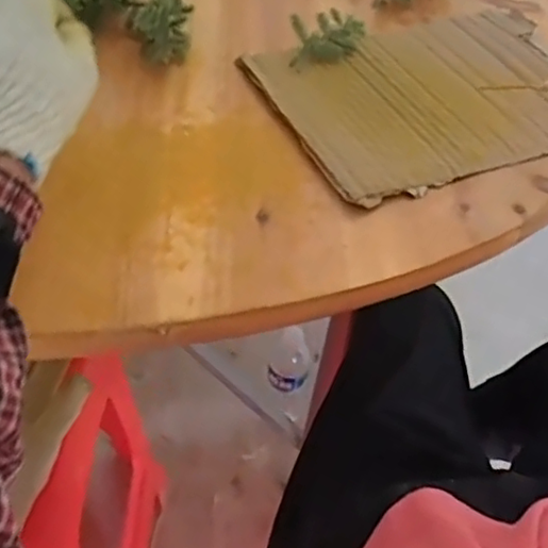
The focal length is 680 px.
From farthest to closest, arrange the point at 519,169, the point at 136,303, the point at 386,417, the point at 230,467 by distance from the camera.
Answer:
the point at 230,467
the point at 386,417
the point at 519,169
the point at 136,303

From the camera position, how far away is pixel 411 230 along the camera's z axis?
402mm

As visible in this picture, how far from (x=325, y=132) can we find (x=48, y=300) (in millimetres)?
208

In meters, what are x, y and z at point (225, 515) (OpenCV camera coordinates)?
(-0.073, 0.360, 1.043)

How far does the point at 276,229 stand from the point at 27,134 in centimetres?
16.2

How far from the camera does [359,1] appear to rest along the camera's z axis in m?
0.64

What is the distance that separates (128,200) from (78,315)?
0.09 m

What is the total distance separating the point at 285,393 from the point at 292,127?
0.67m

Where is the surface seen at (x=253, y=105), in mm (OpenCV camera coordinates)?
(-14, -117, 461)

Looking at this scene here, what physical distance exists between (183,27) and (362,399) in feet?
1.04

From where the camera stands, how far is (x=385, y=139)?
0.44 m

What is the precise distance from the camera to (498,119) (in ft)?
1.55

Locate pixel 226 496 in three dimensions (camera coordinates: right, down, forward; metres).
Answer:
(-0.073, 0.338, 1.063)

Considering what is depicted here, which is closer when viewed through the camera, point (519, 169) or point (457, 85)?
point (519, 169)

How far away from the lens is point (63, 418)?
0.59 metres

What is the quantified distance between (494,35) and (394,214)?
0.25m

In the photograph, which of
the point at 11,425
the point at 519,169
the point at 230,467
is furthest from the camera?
the point at 230,467

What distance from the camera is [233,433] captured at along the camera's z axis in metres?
1.13

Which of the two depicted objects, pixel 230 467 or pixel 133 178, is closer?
pixel 133 178

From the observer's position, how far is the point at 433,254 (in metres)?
0.39

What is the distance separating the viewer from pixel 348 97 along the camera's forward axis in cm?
47.5

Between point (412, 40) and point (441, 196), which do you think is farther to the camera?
point (412, 40)

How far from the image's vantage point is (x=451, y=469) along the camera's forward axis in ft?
1.49
